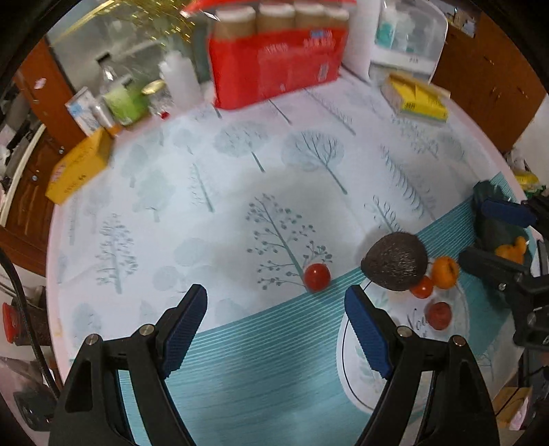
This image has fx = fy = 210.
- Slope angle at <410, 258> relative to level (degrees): 17 degrees
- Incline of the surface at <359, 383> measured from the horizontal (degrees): 0 degrees
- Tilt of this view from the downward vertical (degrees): 25 degrees
